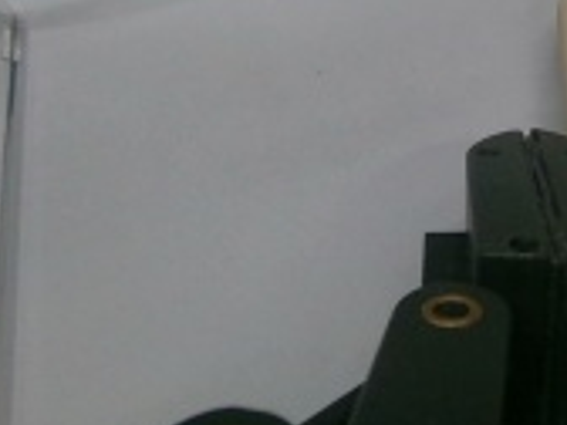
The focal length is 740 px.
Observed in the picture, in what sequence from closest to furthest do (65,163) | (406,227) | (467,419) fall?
1. (467,419)
2. (406,227)
3. (65,163)

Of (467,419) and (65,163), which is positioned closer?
(467,419)

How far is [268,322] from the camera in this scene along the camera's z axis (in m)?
0.122

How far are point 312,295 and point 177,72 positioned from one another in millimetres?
58

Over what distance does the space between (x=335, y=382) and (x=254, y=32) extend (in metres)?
0.074

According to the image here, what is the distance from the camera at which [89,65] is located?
0.163 meters

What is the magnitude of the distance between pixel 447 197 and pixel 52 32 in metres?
0.099

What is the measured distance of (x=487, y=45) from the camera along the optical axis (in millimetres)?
131

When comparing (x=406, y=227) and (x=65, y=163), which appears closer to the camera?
(x=406, y=227)

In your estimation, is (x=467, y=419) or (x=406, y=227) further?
(x=406, y=227)

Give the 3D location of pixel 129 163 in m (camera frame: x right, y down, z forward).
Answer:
(-0.028, -0.010, 0.147)

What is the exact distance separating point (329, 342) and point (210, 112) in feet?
0.174

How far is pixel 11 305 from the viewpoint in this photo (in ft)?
0.461

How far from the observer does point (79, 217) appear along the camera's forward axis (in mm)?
145

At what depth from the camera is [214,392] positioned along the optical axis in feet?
0.394

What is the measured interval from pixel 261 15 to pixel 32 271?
0.212 feet

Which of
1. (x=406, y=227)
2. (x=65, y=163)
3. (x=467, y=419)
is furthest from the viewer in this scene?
(x=65, y=163)

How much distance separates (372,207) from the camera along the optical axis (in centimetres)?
12.5

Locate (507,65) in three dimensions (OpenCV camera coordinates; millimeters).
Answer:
(41, -27, 128)

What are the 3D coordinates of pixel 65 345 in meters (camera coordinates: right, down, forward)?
(-0.034, 0.021, 0.134)

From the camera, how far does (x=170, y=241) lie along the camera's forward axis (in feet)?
0.445

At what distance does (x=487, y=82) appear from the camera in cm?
12.7

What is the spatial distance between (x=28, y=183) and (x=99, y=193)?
16 mm
